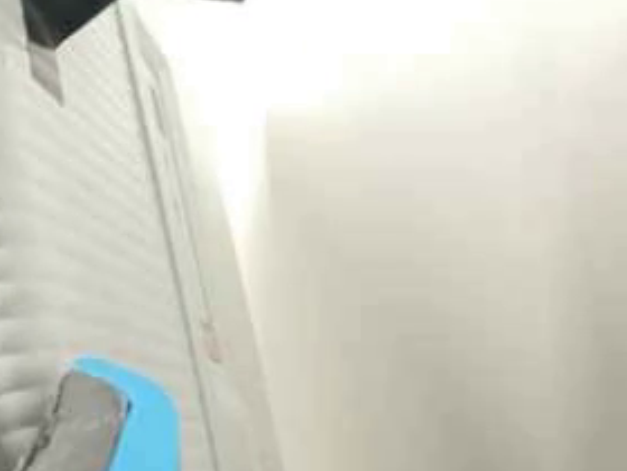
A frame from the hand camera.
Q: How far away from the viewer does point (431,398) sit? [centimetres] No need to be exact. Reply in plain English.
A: Somewhere near 39 centimetres.
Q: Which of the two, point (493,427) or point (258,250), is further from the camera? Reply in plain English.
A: Point (258,250) is the more distant one.
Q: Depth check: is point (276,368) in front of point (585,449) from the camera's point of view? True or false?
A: false
